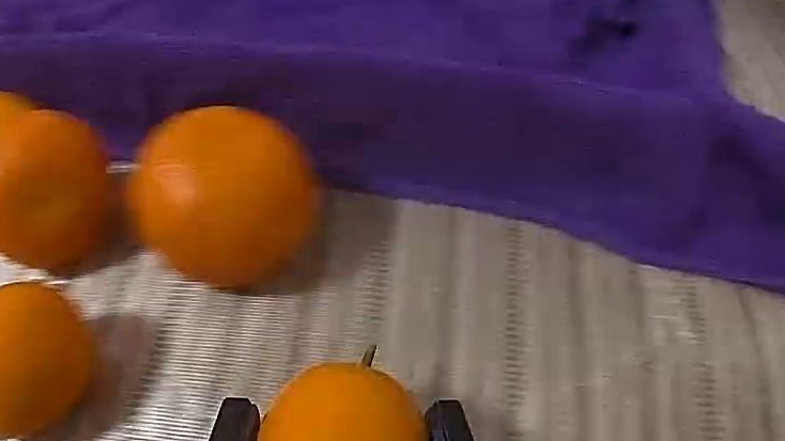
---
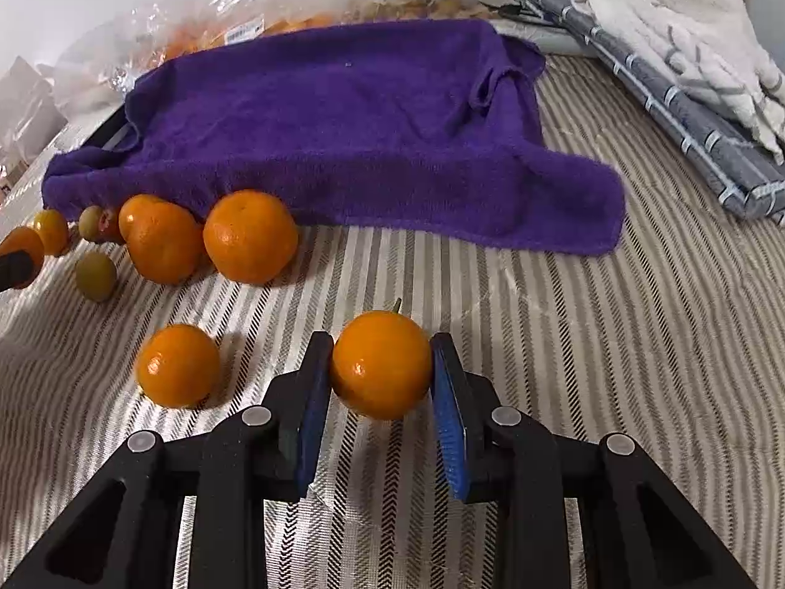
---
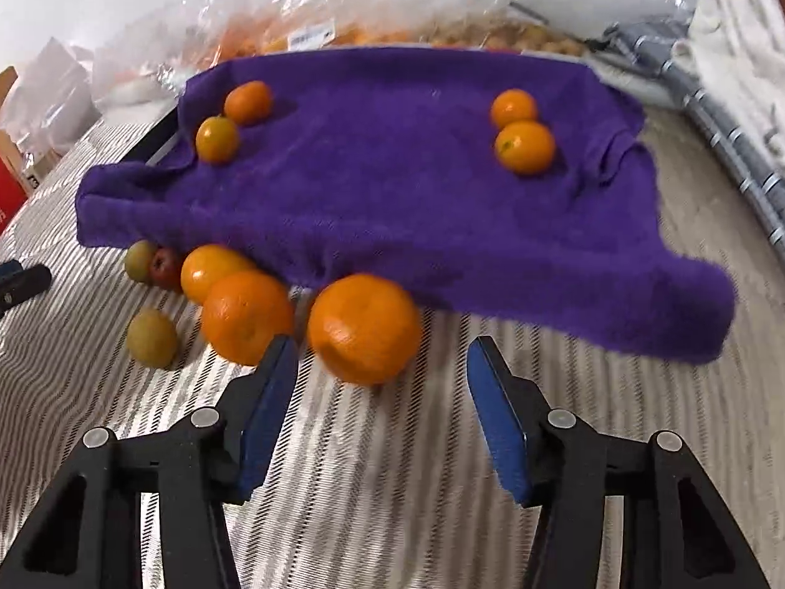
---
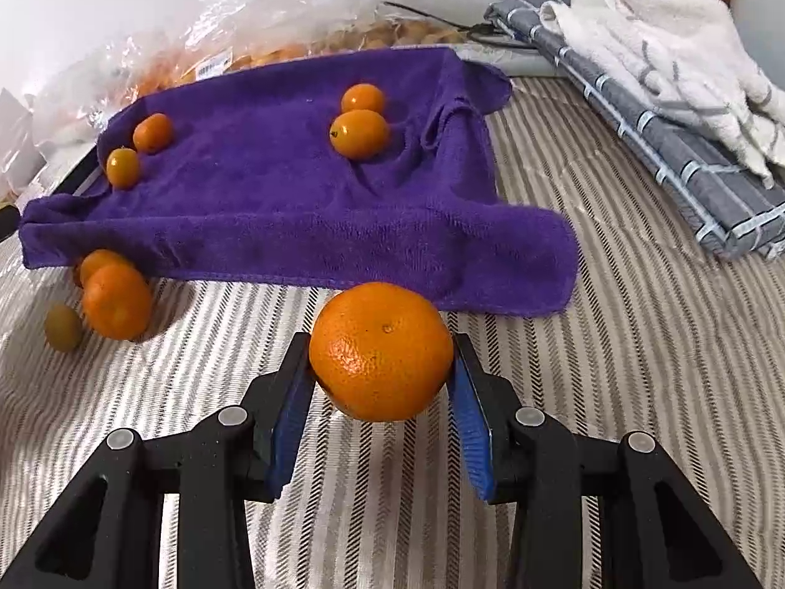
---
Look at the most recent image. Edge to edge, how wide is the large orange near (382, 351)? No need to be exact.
4 cm.
